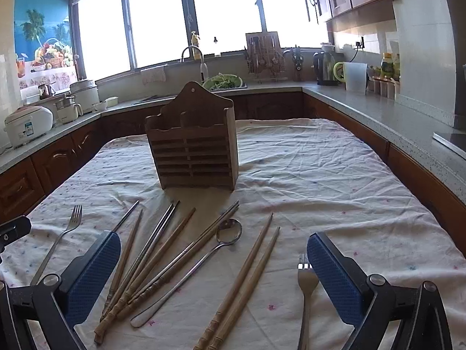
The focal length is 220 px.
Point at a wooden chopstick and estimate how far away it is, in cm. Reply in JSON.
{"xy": [233, 290], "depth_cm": 20.2}
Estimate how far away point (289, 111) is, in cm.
131.7
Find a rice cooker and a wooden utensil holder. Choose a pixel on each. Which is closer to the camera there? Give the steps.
Rice cooker: pixel (26, 124), depth ≈ 98.5 cm
Wooden utensil holder: pixel (191, 135), depth ≈ 36.1 cm
Compare the depths: 36.1 < 98.5
Closer to the camera: wooden utensil holder
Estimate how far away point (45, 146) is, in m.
0.982
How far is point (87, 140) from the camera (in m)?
1.353
